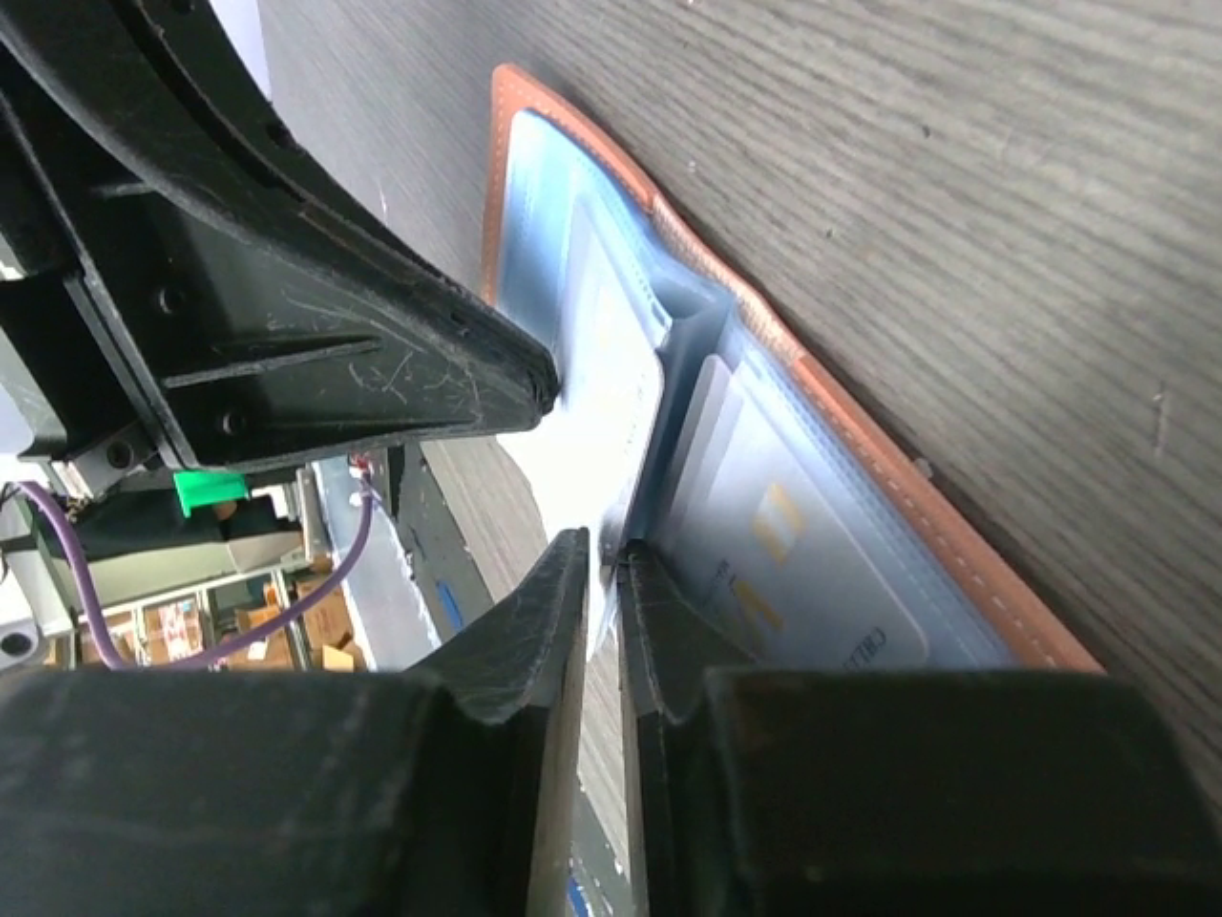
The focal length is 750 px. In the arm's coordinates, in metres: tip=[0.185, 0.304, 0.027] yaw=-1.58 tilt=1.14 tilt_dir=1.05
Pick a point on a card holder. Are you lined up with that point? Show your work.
Card holder: at (1020, 619)
Where the gripper would land, going straight down: (606, 546)
Offset right in the image ≈ 0.077 m
Offset up in the image ≈ 0.027 m (measured parallel to the ground, though from here the point appears below the landing spot)
Image right, in the arm's axes = (cos(yaw), sin(yaw)) = (cos(-1.58), sin(-1.58)) = (-0.009, -1.000)
Image up, in the arm's axes = (-sin(yaw), cos(yaw)) = (1.000, -0.009)
Move = offset right × image right + offset up × image up = 0.077 × (-0.009, -1.000) + 0.027 × (1.000, -0.009) = (0.026, -0.077) m
Goal = tip + move = (0.185, 0.304) + (0.026, -0.077) = (0.211, 0.227) m
Length of the move = √(0.026² + (-0.077)²) = 0.081 m
Lined up (within 0.02 m)? 0.081 ≥ 0.02, so no
